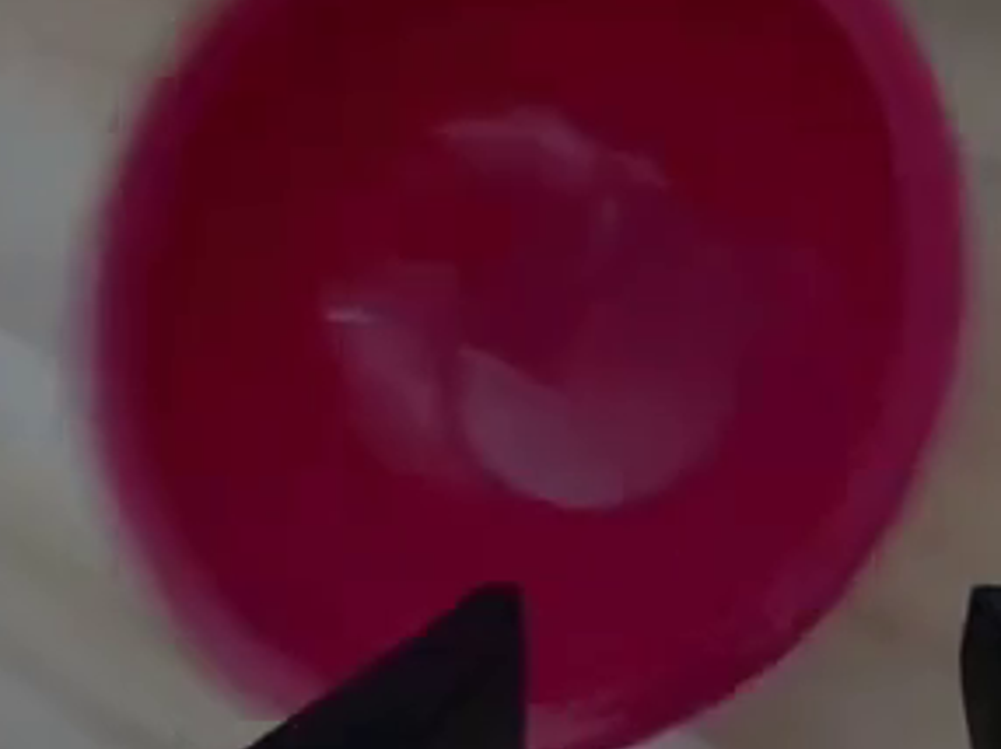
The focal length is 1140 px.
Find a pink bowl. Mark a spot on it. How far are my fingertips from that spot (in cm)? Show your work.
Where the fingertips would meet: at (735, 625), depth ≈ 10.9 cm
Pink bowl: at (526, 271), depth ≈ 18.4 cm
Ahead = object depth - fingertip depth = 18.4 - 10.9 = 7.5 cm
Right of the fingertips ≈ -2.7 cm
Down from the fingertips ≈ -4.5 cm
Distance = sqrt(ahead^2 + right^2 + down^2) = sqrt(7.5^2 + (-2.7)^2 + (-4.5)^2) = 9.2 cm
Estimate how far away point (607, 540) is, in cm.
17.3
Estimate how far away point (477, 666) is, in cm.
8.5
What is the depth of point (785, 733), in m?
0.183
